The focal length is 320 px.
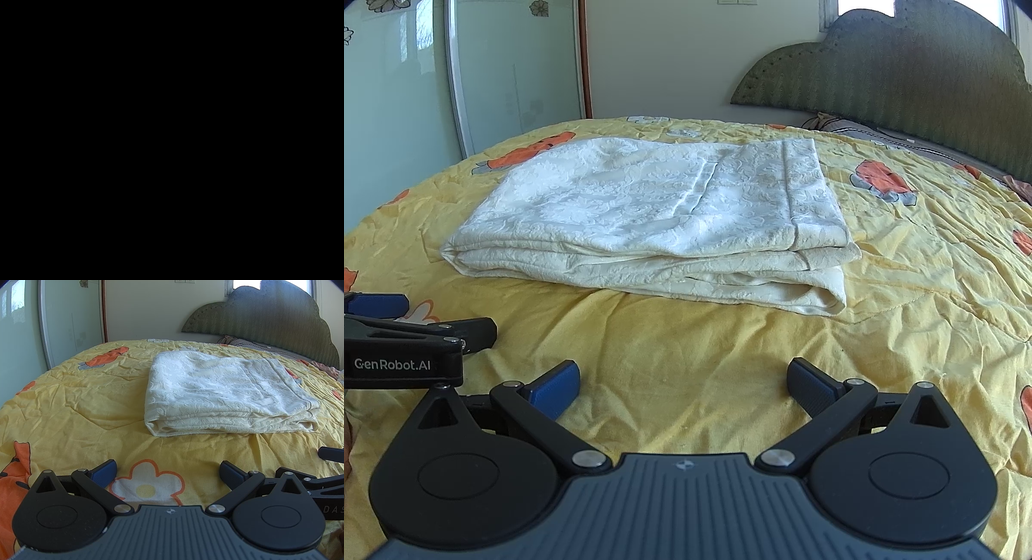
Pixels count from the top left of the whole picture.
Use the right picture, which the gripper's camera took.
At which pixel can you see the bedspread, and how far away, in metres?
(925, 280), 0.197 metres

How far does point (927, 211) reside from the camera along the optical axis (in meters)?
0.30

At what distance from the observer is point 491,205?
0.23 m

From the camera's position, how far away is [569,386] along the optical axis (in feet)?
0.41

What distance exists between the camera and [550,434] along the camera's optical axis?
2.50 inches

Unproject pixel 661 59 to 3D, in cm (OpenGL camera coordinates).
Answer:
(-10.5, 106.4, -121.5)

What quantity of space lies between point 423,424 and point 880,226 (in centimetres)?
33.6

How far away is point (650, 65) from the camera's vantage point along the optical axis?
1248 millimetres

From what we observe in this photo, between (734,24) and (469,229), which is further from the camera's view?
(734,24)

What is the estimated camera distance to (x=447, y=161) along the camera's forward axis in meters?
0.78

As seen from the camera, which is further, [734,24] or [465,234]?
[734,24]

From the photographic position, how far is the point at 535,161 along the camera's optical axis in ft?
0.91

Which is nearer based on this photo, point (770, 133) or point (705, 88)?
point (770, 133)

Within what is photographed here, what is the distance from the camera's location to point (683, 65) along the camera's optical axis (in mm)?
1214

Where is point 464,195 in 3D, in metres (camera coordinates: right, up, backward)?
(-0.297, 0.125, -0.347)

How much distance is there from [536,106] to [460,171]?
88.5cm

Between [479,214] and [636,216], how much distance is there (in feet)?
0.42

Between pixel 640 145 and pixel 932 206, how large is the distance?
369 mm
